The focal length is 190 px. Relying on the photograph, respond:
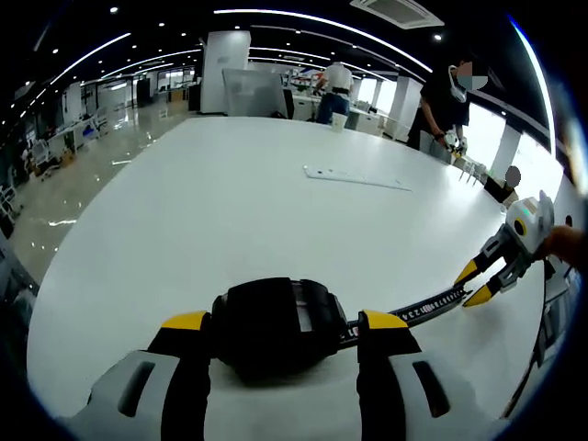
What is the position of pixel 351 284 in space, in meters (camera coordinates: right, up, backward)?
(0.072, -0.072, -0.208)

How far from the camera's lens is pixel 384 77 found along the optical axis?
4515mm

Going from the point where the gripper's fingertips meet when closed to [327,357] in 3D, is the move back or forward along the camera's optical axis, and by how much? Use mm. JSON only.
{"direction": "forward", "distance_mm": 26}

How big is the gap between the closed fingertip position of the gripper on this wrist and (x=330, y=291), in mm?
94

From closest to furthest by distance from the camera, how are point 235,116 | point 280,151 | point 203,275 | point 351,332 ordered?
point 351,332
point 203,275
point 280,151
point 235,116

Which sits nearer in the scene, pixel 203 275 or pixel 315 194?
pixel 203 275

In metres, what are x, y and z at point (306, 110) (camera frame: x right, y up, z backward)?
(0.264, 1.735, -2.642)

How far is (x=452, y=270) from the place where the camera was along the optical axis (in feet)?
0.783

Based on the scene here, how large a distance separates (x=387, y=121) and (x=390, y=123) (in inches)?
6.02

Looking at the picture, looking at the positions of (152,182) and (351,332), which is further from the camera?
(152,182)

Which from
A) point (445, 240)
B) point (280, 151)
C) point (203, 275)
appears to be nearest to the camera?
point (203, 275)

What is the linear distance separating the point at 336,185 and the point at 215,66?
5430mm

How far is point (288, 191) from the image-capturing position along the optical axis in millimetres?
341

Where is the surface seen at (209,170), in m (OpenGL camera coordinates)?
(-0.168, 0.110, -0.374)

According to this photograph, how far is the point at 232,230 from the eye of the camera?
0.252m

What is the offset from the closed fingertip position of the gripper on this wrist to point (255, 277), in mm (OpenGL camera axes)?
(-40, -1, -86)

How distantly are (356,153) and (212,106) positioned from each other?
4883 millimetres

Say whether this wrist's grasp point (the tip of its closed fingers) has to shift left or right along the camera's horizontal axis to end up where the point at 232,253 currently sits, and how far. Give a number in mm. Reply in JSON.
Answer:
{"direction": "left", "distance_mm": 71}

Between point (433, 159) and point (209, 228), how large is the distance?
1354 mm

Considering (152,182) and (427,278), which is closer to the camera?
(427,278)

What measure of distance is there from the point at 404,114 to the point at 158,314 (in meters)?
6.455

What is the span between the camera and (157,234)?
0.737 ft

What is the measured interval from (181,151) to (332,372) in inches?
22.78

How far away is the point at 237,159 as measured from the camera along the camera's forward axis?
429 mm

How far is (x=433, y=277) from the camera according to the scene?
8.87 inches

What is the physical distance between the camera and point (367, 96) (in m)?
5.166

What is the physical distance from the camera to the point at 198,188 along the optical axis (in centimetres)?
31.9
